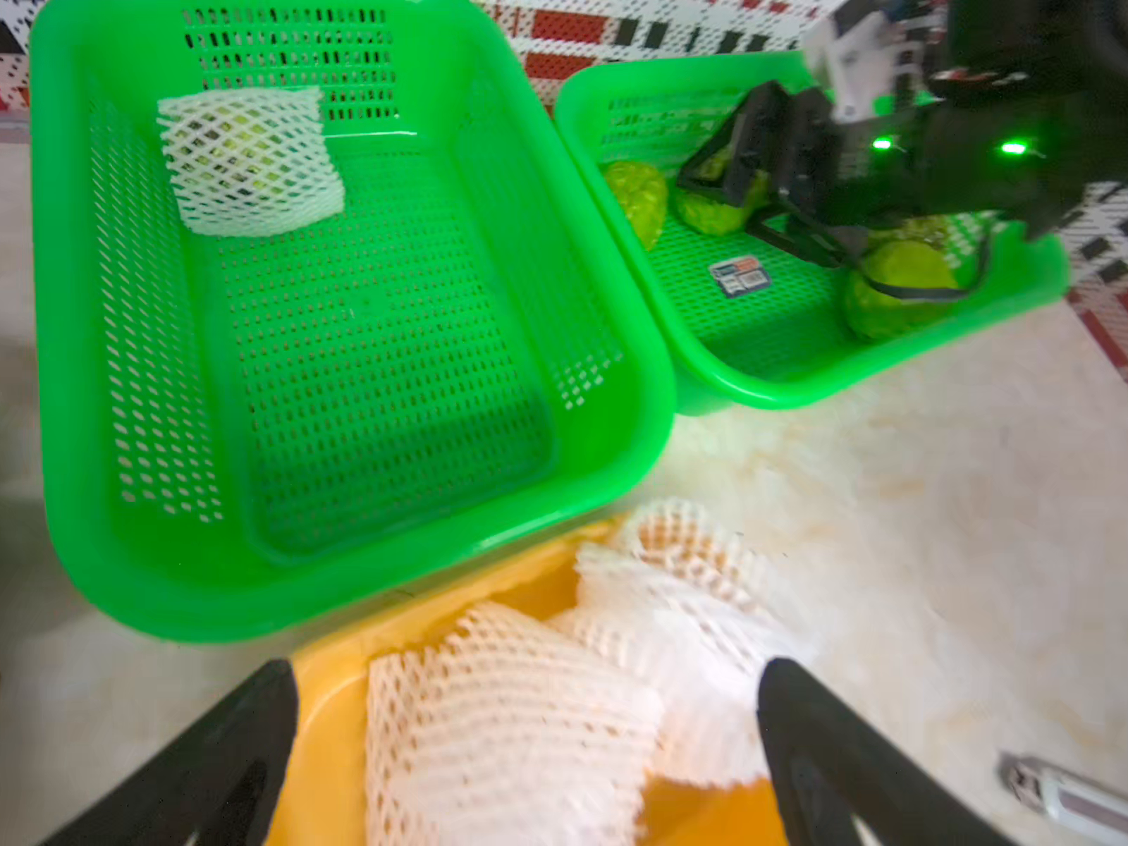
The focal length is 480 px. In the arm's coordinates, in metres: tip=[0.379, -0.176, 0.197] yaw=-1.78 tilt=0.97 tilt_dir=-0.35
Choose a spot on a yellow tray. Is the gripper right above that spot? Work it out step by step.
Yellow tray: pixel (323, 806)
Spot straight below the gripper: (465, 687)
Gap right in the picture ≈ -0.060 m
Gap up in the picture ≈ -0.045 m
Picture right, in the arm's axes = (cos(yaw), sin(yaw)) = (cos(-1.78), sin(-1.78)) = (-0.208, -0.978)
Picture up, in the arm's axes = (-sin(yaw), cos(yaw)) = (0.978, -0.208)
Move = gap right * picture right + gap up * picture up = -0.060 * (-0.208, -0.978) + (-0.045) * (0.978, -0.208) = (-0.032, 0.068) m
Goal = tip + move = (0.379, -0.176) + (-0.032, 0.068) = (0.347, -0.108) m
Length of the move = sqrt((-0.032)^2 + 0.068^2) = 0.075 m
Lined up (within 0.02 m)? 0.075 >= 0.02, so no
